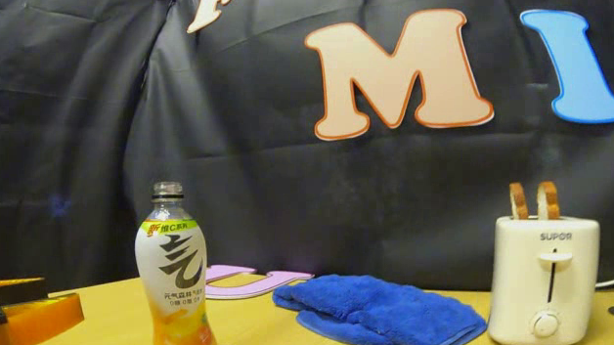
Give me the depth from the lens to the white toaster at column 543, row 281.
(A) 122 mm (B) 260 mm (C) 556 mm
B
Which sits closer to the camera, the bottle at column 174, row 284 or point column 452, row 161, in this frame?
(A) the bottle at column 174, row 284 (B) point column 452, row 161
A
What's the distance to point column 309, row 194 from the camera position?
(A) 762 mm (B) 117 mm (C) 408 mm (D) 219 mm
A
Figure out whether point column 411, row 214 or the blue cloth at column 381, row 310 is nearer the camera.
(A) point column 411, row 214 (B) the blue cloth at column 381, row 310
B
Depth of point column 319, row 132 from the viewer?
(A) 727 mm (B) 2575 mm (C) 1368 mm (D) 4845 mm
A
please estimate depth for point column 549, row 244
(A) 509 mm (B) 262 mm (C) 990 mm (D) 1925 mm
B
